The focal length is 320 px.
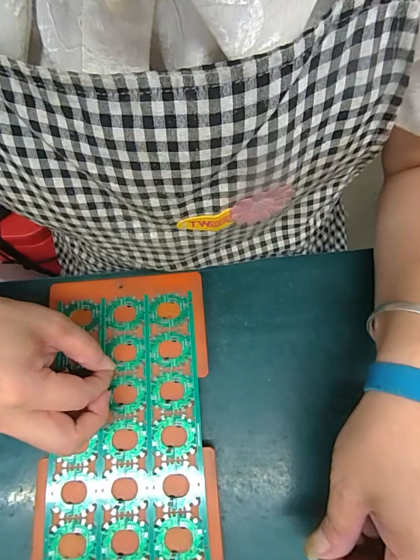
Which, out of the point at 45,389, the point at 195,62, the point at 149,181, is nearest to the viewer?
the point at 195,62

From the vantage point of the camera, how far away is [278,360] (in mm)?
284

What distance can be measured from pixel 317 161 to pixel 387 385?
135 millimetres

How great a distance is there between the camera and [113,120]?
14.4cm

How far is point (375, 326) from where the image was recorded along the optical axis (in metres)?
0.25

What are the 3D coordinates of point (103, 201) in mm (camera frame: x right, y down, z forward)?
(-66, -47, 197)

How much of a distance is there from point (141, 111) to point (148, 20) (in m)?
0.04

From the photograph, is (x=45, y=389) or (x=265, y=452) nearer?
(x=45, y=389)

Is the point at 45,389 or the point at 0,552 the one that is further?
the point at 0,552

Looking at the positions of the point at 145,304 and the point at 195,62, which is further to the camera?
the point at 145,304

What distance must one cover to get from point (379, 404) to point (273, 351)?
107 millimetres

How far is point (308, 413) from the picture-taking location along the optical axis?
268mm

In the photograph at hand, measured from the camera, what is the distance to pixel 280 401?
0.27 meters

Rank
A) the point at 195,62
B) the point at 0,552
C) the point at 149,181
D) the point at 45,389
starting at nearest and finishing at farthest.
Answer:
the point at 195,62, the point at 149,181, the point at 45,389, the point at 0,552

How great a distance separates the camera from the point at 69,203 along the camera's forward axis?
19.3cm

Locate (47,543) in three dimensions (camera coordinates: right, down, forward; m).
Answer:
(-0.119, 0.194, 0.223)

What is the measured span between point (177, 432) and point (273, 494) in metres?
0.09

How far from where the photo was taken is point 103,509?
0.23m

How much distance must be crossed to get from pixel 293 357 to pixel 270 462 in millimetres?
87

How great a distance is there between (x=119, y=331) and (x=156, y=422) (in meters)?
0.08

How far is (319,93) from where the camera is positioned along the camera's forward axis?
0.15 metres

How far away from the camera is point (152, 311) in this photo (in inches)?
11.10

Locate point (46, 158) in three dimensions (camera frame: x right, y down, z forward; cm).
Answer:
(-9.0, -6.6, 17.5)
